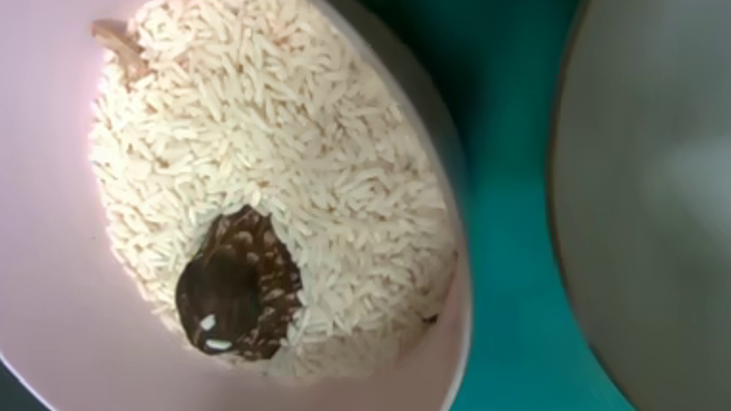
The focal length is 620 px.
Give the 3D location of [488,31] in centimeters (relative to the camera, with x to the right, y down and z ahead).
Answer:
(2.6, -3.7, 13.0)

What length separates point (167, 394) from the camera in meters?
0.156

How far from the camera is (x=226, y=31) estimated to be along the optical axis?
0.141 metres

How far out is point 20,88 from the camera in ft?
0.464

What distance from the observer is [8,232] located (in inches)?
5.71

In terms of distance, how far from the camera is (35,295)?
0.147 meters

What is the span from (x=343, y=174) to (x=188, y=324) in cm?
5.2

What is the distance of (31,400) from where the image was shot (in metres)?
0.174

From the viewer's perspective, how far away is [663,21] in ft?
0.363

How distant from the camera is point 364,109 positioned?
0.137 meters

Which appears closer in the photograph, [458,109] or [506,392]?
[458,109]

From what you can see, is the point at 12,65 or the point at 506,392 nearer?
the point at 12,65

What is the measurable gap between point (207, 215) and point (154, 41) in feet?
0.137

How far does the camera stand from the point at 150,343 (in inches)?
6.29

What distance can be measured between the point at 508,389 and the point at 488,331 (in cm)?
1.8

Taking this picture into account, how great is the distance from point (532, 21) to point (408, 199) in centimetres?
4.6

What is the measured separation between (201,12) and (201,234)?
5.2 cm

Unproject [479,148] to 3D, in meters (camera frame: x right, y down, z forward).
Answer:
(0.026, -0.013, 0.140)

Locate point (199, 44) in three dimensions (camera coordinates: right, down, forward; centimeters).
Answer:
(-3.6, -3.6, 14.4)

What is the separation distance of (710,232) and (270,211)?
3.85 inches
